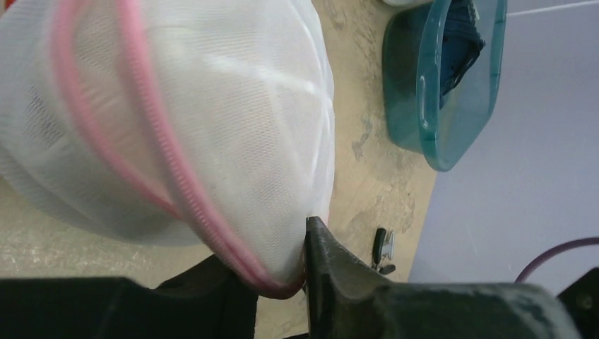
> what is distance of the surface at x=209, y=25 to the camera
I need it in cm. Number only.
10.2
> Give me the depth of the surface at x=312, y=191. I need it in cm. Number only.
12.7
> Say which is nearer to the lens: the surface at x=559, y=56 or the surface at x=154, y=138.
surface at x=154, y=138
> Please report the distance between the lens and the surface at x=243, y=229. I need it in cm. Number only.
9.7
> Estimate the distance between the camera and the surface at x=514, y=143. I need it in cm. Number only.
63.8
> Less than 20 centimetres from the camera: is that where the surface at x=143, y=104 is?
yes
